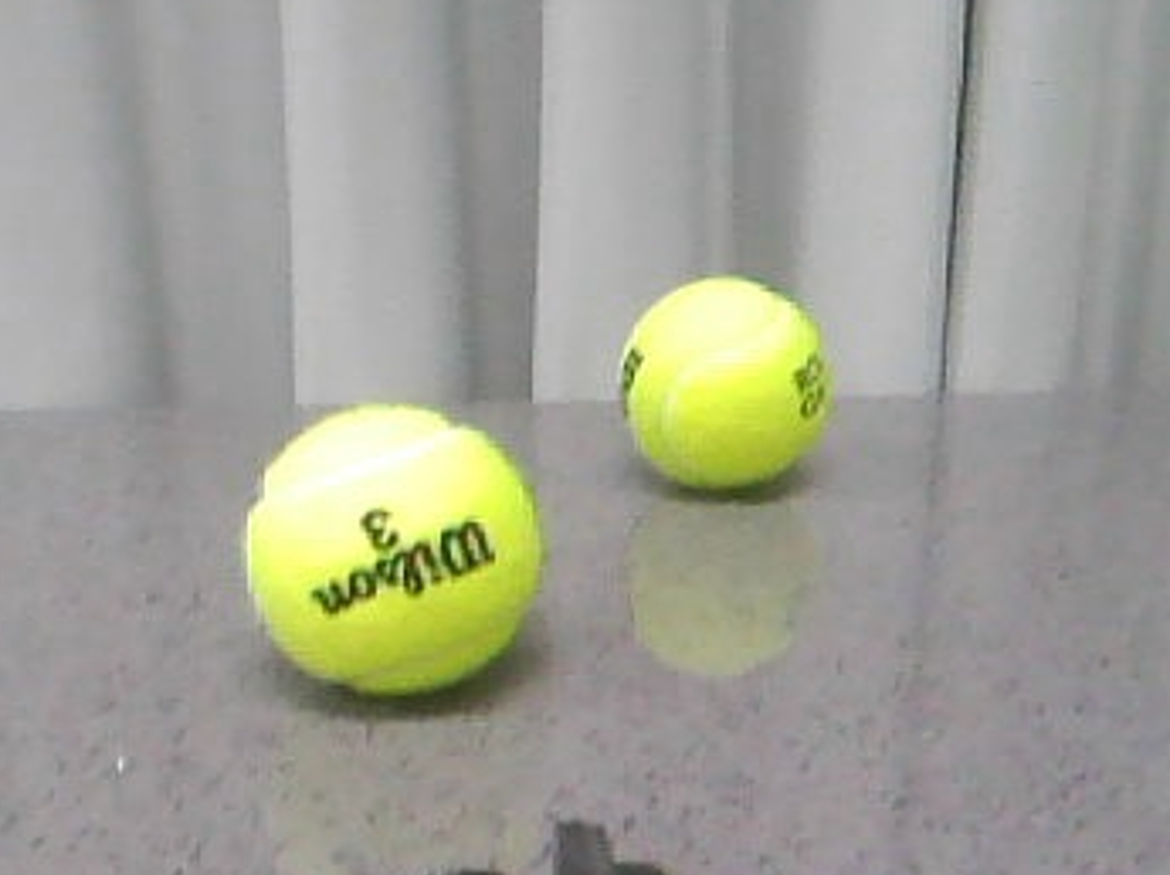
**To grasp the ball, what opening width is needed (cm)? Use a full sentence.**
From the image, the width of the ball is estimated at 7.0 cm.

